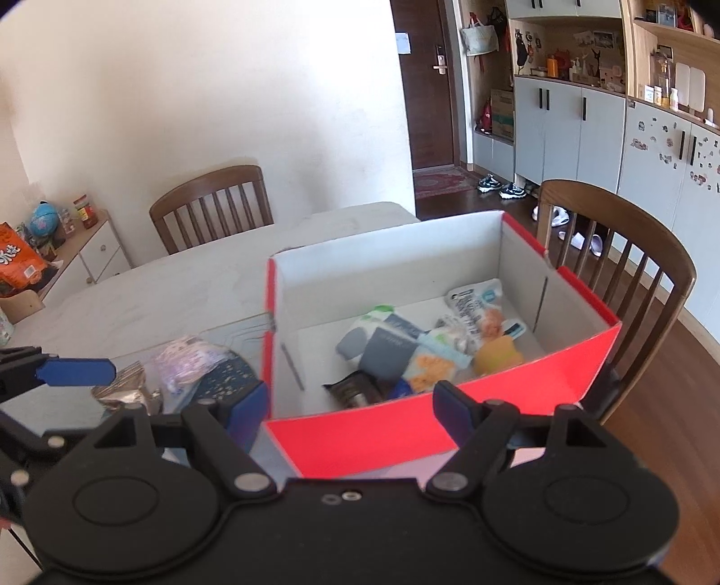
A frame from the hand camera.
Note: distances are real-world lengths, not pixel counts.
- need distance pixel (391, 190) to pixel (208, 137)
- The 3D distance between pixel (391, 190) and pixel (208, 137) comes to 30.7 in.
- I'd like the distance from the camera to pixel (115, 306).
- From the viewpoint of this photo, pixel (115, 306) is 21.5 in away.
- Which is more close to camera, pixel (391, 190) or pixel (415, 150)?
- Looking at pixel (391, 190) and pixel (415, 150), what sits nearer the lens is pixel (391, 190).
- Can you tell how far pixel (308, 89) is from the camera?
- Seen from the camera, pixel (308, 89) lies at a depth of 40.8 in.
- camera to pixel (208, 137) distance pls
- Pixel (208, 137) appears at a camera distance of 41.3 in.
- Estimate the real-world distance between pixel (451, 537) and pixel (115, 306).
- The distance from pixel (451, 537) to pixel (115, 306) is 27.7 in.
